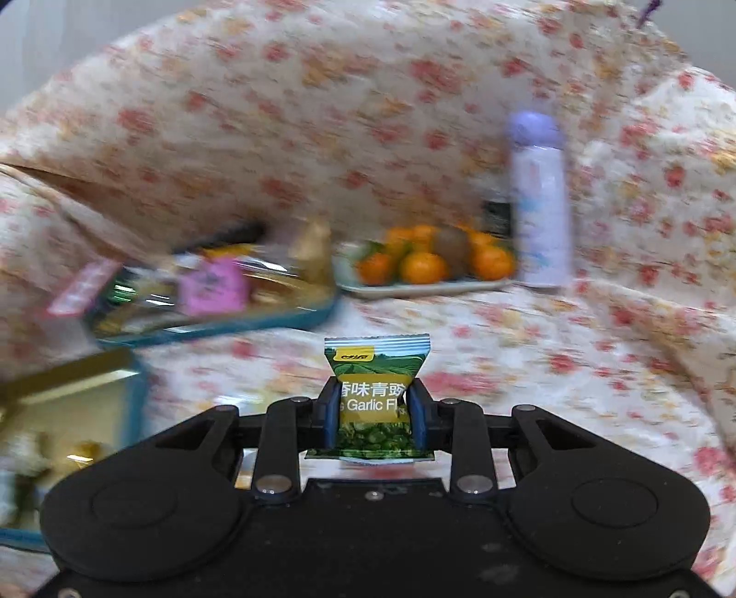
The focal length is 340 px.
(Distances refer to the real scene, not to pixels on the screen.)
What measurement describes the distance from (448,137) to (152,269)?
1.371 feet

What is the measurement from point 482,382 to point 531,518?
0.213 meters

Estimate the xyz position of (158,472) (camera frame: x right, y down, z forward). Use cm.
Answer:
(-4.3, 3.3, 5.1)

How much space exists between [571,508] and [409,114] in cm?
39.9

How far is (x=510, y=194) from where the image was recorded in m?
0.389

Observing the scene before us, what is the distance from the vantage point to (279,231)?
16.54 inches

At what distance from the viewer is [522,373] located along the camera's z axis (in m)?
0.250

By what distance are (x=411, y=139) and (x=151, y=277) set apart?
0.358 m

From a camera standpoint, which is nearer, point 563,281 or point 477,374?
point 477,374

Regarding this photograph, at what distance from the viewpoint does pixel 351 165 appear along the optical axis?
0.401 metres

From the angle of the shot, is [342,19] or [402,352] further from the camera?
[342,19]

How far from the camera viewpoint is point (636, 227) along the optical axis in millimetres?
268

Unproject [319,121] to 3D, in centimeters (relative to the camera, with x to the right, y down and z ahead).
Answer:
(-6.8, -21.2, 35.9)

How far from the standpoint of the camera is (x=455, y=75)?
0.319 metres

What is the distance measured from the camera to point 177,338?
1.005 ft

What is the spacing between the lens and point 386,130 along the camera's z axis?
36.9 centimetres

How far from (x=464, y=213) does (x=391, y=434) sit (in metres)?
0.385

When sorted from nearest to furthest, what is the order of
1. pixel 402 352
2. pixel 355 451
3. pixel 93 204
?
1. pixel 355 451
2. pixel 402 352
3. pixel 93 204

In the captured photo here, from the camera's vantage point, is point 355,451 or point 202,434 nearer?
point 202,434

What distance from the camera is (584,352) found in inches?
10.15

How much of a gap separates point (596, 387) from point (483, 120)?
31.4cm

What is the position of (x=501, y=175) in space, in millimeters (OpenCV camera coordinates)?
(160, -163, 400)

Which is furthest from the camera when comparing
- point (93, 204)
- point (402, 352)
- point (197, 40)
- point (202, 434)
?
point (93, 204)
